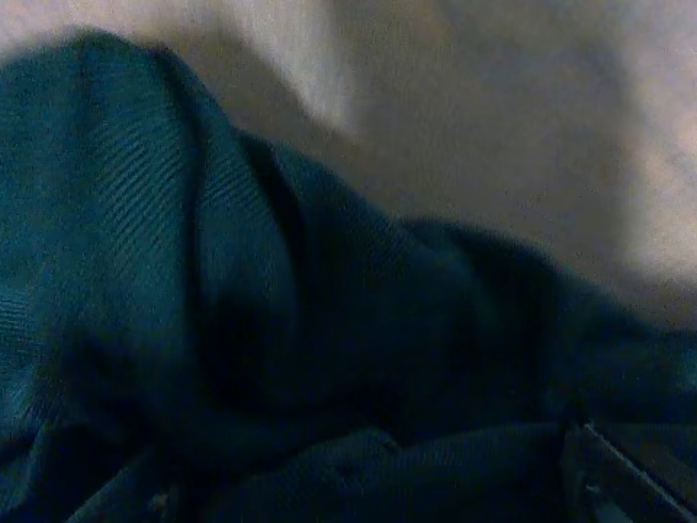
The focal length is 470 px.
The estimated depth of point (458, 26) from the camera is 4.5in.
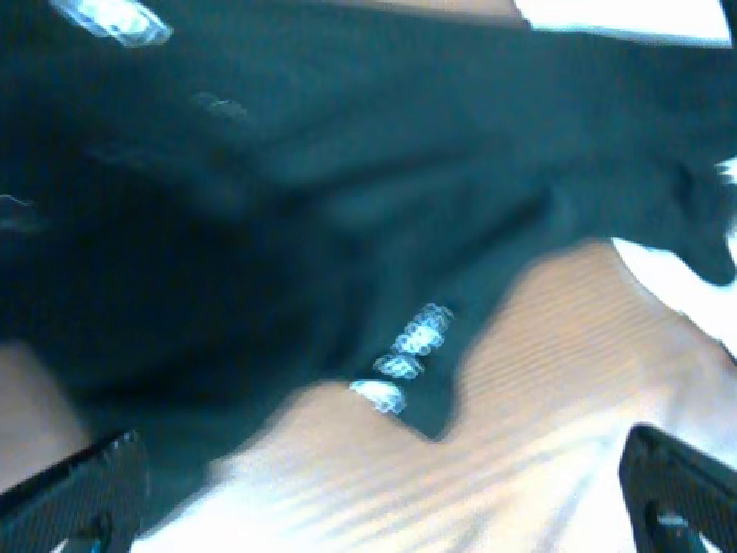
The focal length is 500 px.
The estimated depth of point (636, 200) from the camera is 12.6in.
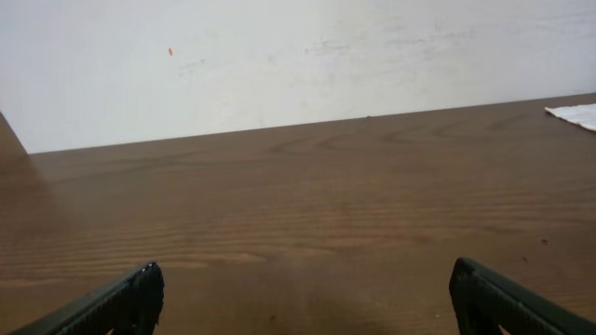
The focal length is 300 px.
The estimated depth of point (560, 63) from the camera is 23.0in.
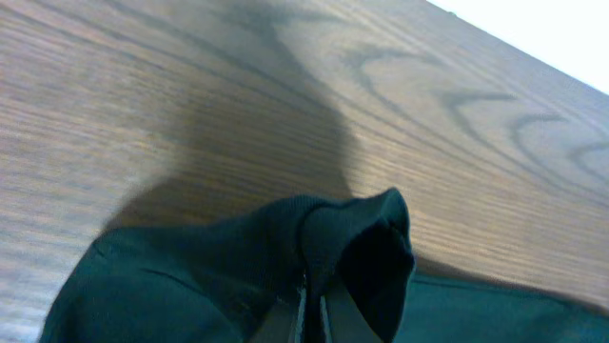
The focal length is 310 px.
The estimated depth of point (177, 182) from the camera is 8.3in.
